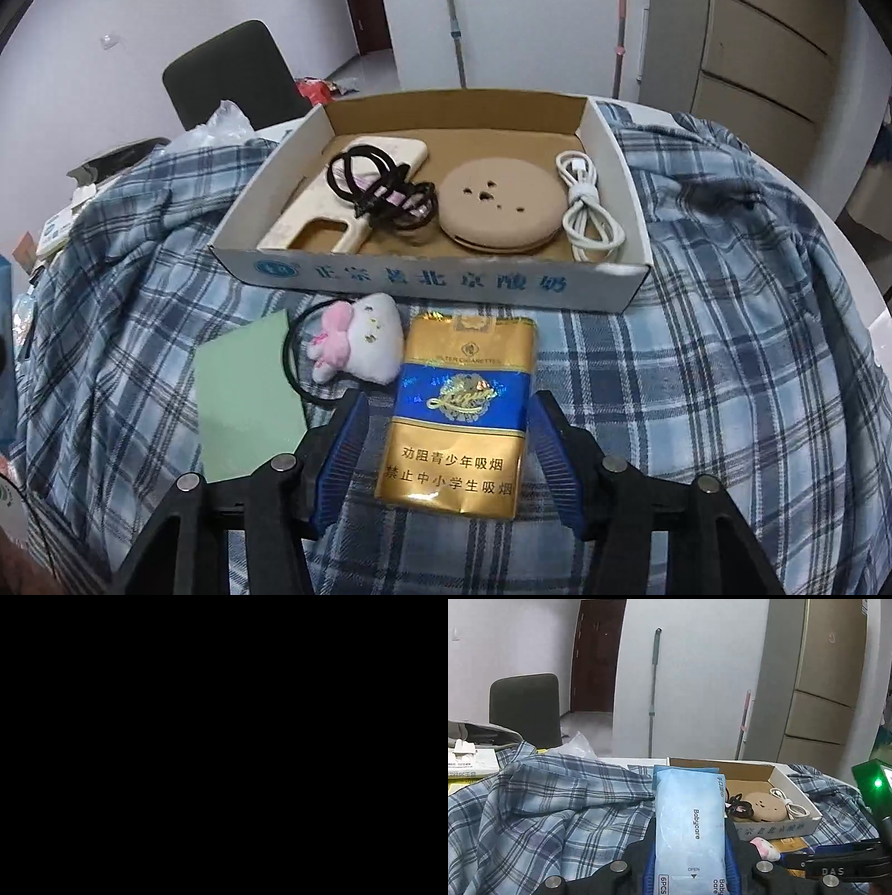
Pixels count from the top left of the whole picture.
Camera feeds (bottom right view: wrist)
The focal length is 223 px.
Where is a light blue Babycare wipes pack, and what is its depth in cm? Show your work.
Position in the image: (690, 841)
Edges: (655, 844), (725, 839)
Apparent span = sqrt((725 - 655)^2 + (844 - 839)^2) = 70 px
Physical span: about 3.2 cm
Distance = focal length * physical span / apparent span = 223 * 3.2 / 70 = 10.2 cm
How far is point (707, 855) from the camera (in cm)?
9.5
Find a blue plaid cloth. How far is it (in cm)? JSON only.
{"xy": [528, 830], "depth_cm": 21.6}
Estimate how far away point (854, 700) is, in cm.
106.8
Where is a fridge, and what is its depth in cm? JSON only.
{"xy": [818, 667], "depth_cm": 95.2}
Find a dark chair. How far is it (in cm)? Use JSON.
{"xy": [527, 707], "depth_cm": 74.8}
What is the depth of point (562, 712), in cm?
332.0
